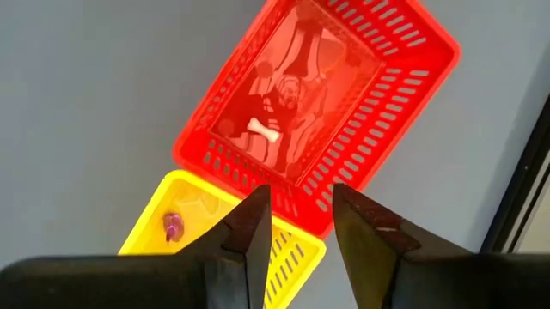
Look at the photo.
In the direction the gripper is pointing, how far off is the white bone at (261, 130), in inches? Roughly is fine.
Around 4 in to go.
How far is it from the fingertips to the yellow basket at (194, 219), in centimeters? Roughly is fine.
My estimate: 14 cm.
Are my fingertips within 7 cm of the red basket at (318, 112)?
No
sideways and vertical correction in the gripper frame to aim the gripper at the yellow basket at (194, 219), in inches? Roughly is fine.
It's 3 in left and 3 in down in the gripper's frame.
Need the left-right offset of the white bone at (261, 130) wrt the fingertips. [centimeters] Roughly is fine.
Estimate: 2 cm left.
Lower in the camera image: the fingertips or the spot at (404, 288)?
The spot at (404, 288) is lower in the camera image.
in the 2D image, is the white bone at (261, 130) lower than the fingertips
No.
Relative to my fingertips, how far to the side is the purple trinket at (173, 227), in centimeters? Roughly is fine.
Best guess: 9 cm left.
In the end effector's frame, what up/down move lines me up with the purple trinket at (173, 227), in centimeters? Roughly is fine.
Go 7 cm down.
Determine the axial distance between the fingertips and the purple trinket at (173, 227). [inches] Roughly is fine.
Close to 3 in.
